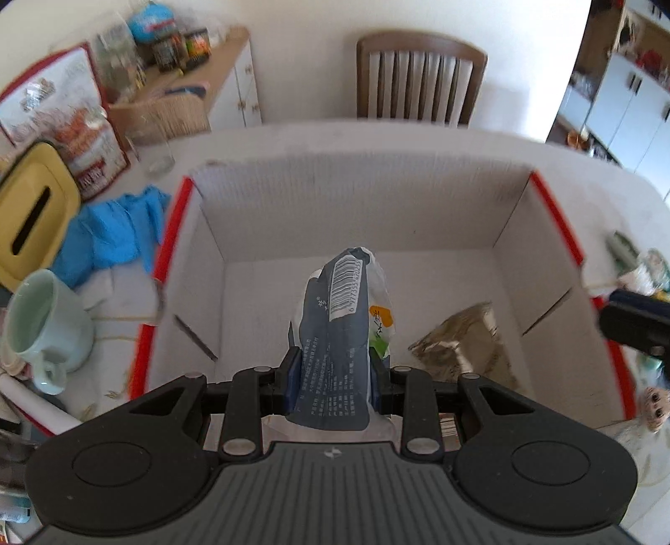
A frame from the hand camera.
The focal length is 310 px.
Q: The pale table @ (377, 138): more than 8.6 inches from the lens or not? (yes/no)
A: Yes
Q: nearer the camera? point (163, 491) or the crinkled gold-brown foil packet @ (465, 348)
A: Point (163, 491)
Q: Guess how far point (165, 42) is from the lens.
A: Around 20.7 inches
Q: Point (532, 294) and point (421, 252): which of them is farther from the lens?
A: Point (421, 252)
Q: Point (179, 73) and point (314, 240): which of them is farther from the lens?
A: Point (179, 73)
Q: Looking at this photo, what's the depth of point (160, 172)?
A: Around 14.7 inches
